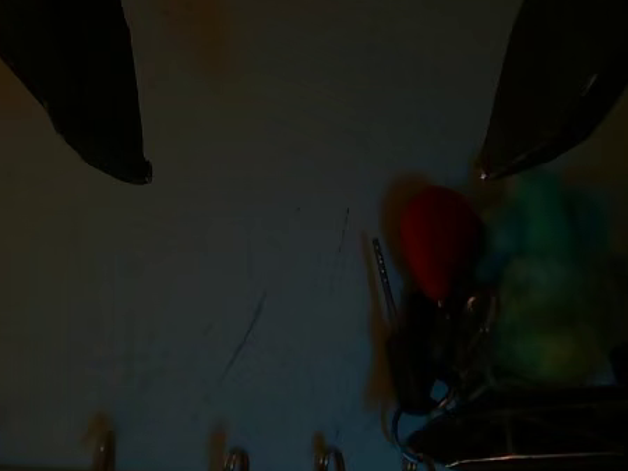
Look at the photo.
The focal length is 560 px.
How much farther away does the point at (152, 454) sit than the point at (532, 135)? Something like 91 mm.
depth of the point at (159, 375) Approximately 191 mm.
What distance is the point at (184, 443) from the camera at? Somewhere near 191 mm.
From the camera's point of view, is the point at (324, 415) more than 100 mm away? Yes.
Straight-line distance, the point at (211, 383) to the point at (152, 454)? Roughly 31 mm in a straight line.
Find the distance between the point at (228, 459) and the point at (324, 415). Close to 40 mm.
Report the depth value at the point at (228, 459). Its depth is about 197 mm.
